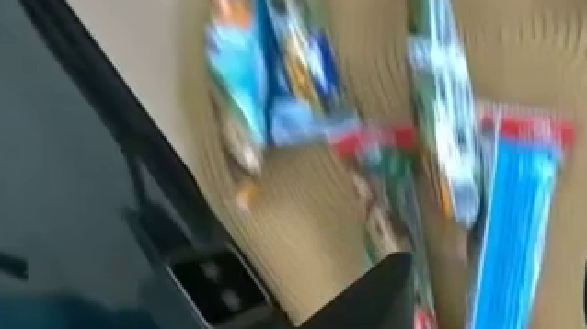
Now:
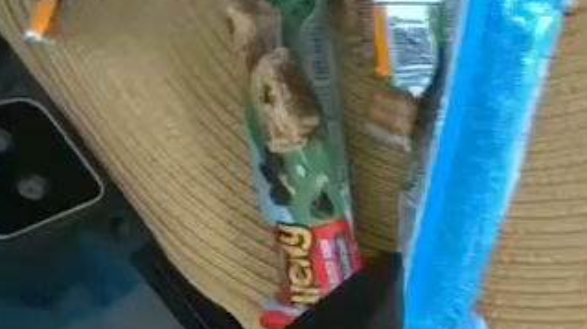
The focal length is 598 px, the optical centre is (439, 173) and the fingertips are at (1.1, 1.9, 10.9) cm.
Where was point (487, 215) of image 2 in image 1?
[521, 299]
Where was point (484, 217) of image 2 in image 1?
[520, 299]
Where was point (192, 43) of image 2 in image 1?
[333, 203]
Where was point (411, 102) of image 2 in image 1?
[466, 231]
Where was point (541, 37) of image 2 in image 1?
[545, 184]
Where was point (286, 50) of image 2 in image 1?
[389, 201]
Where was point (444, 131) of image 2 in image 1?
[488, 246]
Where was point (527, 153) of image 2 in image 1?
[544, 256]
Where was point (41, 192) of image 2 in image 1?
[236, 304]
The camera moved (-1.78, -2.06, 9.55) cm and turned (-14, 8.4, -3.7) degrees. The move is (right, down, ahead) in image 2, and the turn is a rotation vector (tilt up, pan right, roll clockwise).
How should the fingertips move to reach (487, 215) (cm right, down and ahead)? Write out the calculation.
In image 1: (521, 299)
Lens distortion: small
With the camera's turn undone = (521, 299) rotated by (14, -8.4, 3.7) degrees = (428, 153)
Parallax in y = 153 − 215 = -62 px
Pixels from centre = 153 − 173 = -20 px
Depth = (focal length × move down − pixels from centre × move ahead) ÷ parallax = (598 × (-2.06) − (-20) × 9.55) ÷ (-62) = (-1231.88 − (-191)) ÷ (-62) = -1040.88 ÷ (-62) = 16.8 cm
Right of the camera = (x − centre x) × depth ÷ focal length = (487 − 439) × 16.8 ÷ 598 = 1.3 cm
Down from the camera = (y − centre y) × depth ÷ focal length = (215 − 173) × 16.8 ÷ 598 = 1.2 cm
From the fingertips = (right, down, depth) − fingertips = (1.3, 1.2, 16.8) − (1.1, 1.9, 10.9) = (0.2, -0.7, 5.9) cm
If I closed now, would that point be between the fingertips? no
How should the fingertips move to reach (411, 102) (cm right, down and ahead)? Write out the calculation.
In image 1: (466, 231)
Lens distortion: small
With the camera's turn undone = (466, 231) rotated by (14, -8.4, 3.7) degrees = (379, 83)
Parallax in x = 379 − 411 = -32 px
Pixels from centre = 379 − 439 = -60 px
Depth = (focal length × move right − pixels from centre × move ahead) ÷ parallax = (598 × (-1.78) − (-60) × 9.55) ÷ (-32) = (-1064.44 − (-573)) ÷ (-32) = -491.44 ÷ (-32) = 15.4 cm
Right of the camera = (x − centre x) × depth ÷ focal length = (411 − 439) × 15.4 ÷ 598 = -0.7 cm
Down from the camera = (y − centre y) × depth ÷ focal length = (102 − 173) × 15.4 ÷ 598 = -1.8 cm
From the fingertips = (right, down, depth) − fingertips = (-0.7, -1.8, 15.4) − (1.1, 1.9, 10.9) = (-1.8, -3.7, 4.5) cm
If I closed now, would that point be between the fingertips? no
